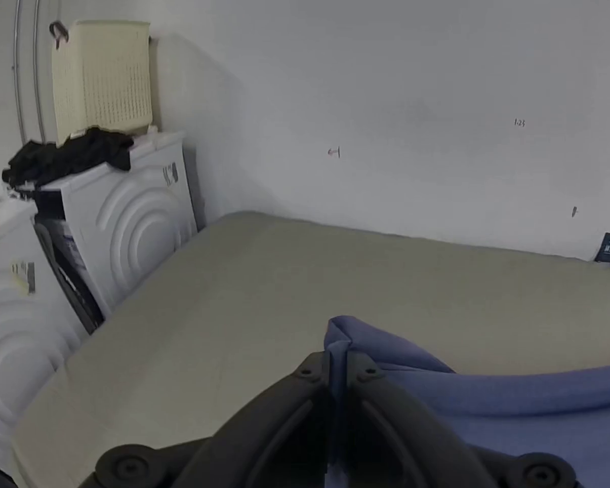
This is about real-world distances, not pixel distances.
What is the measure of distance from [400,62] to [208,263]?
2.872 feet

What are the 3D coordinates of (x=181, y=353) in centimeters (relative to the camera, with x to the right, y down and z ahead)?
(-27.8, 24.1, 57.7)

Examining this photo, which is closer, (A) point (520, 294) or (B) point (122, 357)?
(B) point (122, 357)

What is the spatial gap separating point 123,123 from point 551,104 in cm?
156.3

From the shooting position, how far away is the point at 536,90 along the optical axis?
2.089 ft

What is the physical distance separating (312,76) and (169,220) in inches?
29.37

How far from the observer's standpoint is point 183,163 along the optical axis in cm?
107.2

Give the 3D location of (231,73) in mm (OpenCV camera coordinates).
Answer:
(-299, -644, 957)

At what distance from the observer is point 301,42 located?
0.826 m

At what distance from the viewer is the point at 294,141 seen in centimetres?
102.2

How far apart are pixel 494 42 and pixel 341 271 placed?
885 mm

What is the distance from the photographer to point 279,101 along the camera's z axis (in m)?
0.961

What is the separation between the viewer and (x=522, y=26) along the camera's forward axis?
547 millimetres

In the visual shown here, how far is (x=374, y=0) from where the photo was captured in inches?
26.70

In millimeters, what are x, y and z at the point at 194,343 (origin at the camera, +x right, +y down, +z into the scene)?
(-254, 224, 602)

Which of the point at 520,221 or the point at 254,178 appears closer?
the point at 520,221

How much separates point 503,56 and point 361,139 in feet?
1.885

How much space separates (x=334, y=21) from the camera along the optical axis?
0.754 metres

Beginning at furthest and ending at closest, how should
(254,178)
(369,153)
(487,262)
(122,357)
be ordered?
(254,178) → (369,153) → (487,262) → (122,357)

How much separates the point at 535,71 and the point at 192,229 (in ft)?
4.750

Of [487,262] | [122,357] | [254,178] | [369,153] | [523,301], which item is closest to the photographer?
[122,357]

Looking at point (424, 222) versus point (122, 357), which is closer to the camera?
point (122, 357)

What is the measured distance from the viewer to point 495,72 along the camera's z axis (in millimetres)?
667
